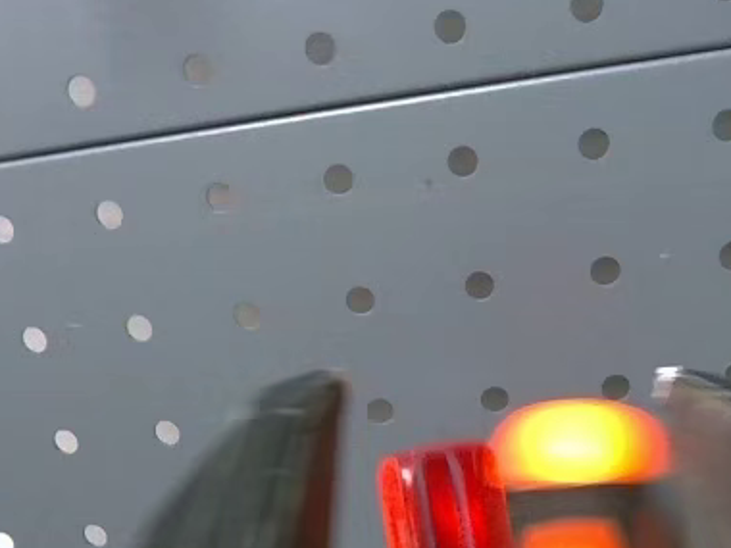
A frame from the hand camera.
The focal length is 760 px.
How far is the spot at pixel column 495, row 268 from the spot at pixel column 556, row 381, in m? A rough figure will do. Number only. 0.03
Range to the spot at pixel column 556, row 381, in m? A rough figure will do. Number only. 0.16
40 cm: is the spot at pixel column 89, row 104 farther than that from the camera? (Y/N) N
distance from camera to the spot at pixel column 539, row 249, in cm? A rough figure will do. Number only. 16
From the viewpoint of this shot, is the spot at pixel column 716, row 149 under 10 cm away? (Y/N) N
